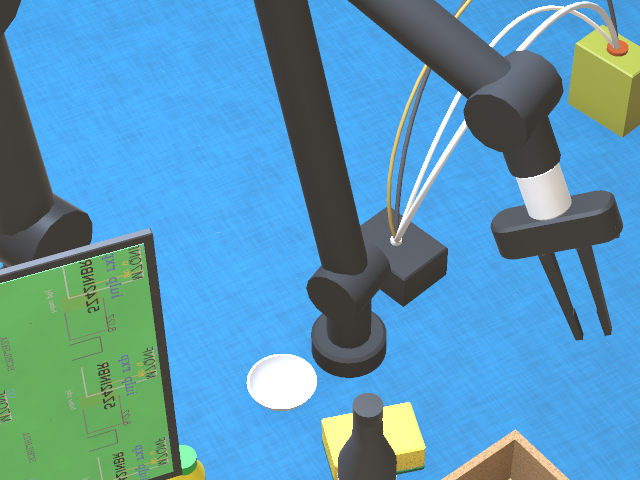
camera range to the bowl at x=281, y=382: 1.95 m
depth at pixel x=491, y=267: 2.07 m
estimated depth of pixel x=351, y=178: 2.18 m
